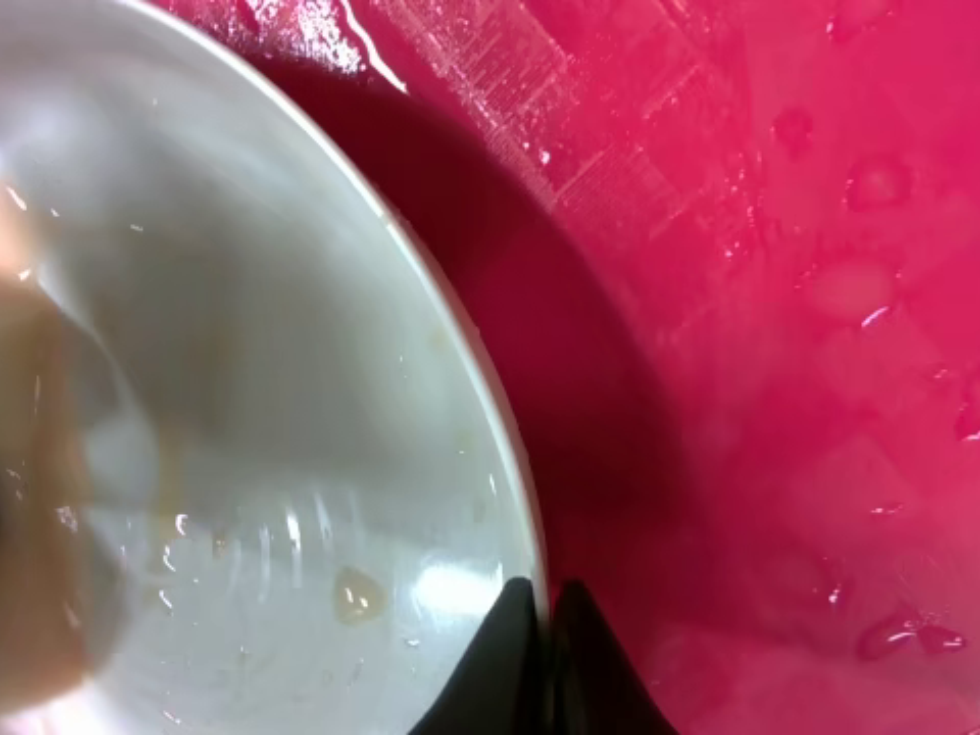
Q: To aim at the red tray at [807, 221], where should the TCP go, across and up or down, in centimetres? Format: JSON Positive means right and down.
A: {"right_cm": 3.3, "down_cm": -5.3}
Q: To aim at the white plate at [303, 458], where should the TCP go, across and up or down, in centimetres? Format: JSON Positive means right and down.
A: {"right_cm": -4.1, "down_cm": -1.0}
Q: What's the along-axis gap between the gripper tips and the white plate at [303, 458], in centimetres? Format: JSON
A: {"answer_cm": 2.3}
